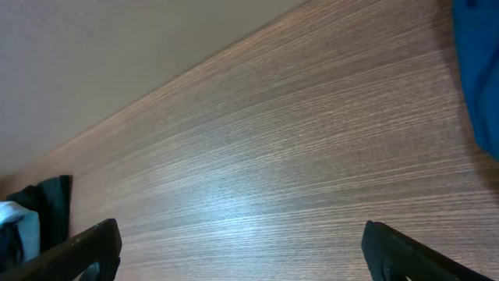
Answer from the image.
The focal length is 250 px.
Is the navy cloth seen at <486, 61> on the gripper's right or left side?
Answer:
Should be right.
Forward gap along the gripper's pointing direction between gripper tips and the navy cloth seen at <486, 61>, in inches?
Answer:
Approximately 5.0 in.
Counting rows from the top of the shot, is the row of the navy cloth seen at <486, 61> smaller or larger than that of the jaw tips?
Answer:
The row number is smaller for the navy cloth seen at <486, 61>.
